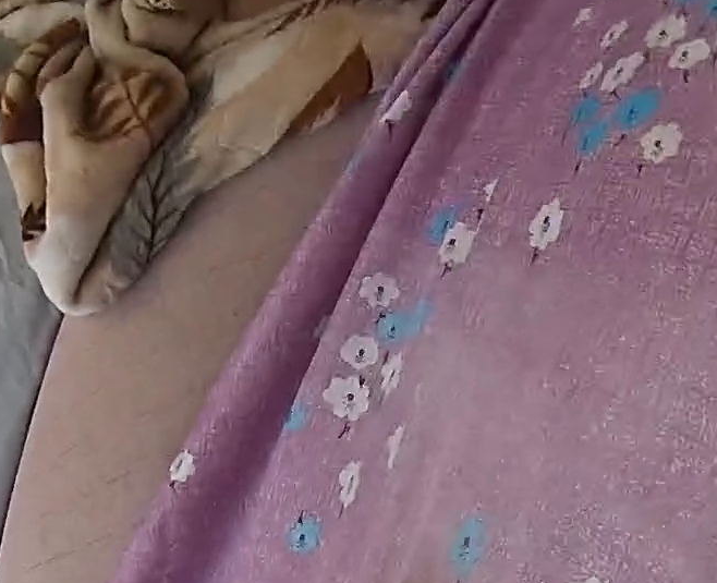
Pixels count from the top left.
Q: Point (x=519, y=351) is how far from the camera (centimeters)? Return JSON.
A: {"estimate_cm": 24.1}
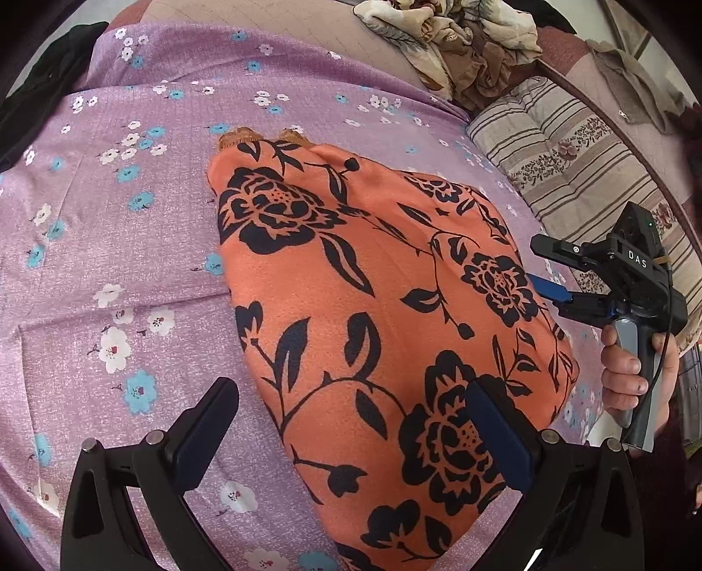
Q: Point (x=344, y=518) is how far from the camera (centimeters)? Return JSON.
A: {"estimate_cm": 7.6}
